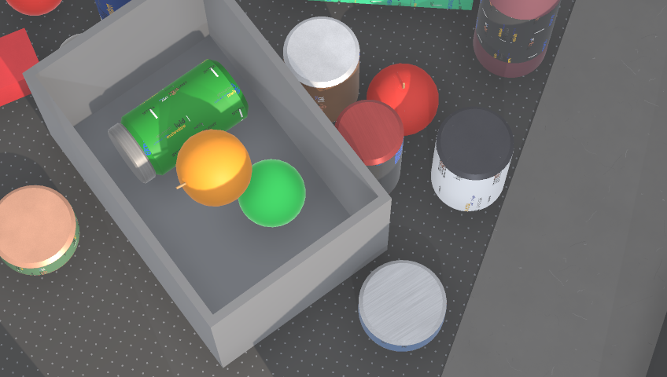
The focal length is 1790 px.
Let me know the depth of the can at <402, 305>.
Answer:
1.72 meters
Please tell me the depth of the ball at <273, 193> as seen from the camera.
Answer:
1.72 meters
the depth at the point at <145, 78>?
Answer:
1.82 meters
